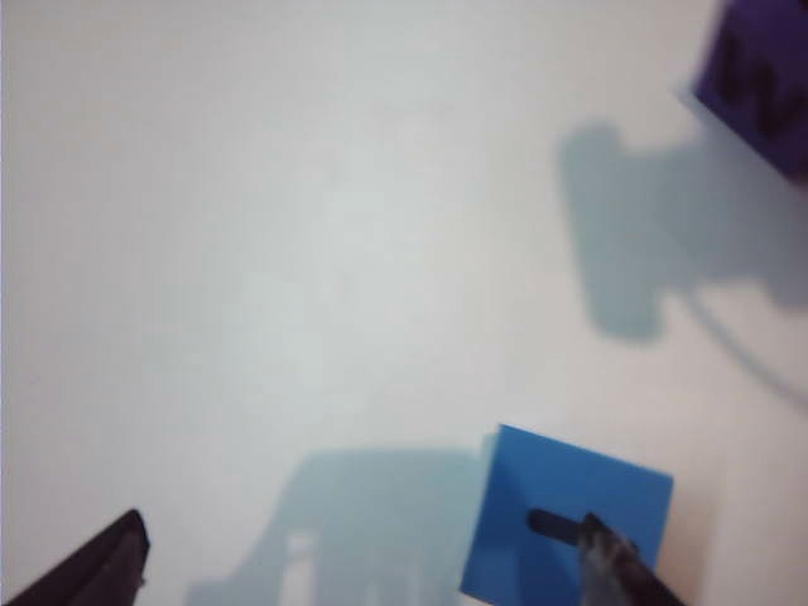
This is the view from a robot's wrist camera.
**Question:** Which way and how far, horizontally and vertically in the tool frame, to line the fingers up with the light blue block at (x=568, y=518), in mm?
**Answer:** Right 53 mm, down 54 mm

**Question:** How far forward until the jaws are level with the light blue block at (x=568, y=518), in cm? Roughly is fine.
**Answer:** 5 cm

